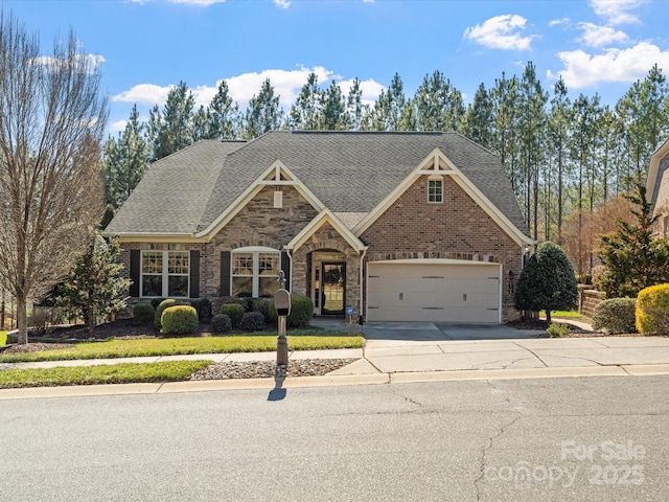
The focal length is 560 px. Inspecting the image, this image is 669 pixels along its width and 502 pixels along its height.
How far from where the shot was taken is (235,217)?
66.4 feet

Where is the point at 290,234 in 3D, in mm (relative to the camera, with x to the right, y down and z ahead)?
(-1610, -587, 20203)

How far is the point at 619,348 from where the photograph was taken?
11.1 m

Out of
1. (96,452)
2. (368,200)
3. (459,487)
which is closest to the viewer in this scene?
(459,487)

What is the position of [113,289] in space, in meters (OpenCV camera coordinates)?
(-7.33, 1.26, 18.48)

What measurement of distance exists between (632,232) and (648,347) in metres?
6.90

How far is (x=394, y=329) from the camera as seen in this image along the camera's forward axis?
55.8 ft

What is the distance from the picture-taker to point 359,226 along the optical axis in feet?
65.3

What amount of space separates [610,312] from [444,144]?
13270mm

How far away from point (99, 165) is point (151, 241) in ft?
15.9

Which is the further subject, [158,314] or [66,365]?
[158,314]

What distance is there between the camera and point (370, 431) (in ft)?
22.1

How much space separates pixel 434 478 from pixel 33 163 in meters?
14.3

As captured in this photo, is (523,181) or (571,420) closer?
(571,420)

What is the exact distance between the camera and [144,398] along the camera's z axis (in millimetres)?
8781

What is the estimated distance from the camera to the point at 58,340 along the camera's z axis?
16672 millimetres

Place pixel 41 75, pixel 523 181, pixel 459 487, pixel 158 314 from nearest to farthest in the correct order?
pixel 459 487 → pixel 41 75 → pixel 158 314 → pixel 523 181

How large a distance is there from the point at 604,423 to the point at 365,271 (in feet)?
44.5

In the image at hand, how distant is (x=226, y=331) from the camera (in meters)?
17.4

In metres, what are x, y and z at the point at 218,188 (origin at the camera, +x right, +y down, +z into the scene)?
(-4.80, -2.59, 23.19)

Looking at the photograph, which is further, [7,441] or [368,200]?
[368,200]

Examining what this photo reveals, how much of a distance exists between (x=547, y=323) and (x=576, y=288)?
1.59 meters

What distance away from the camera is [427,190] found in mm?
20000
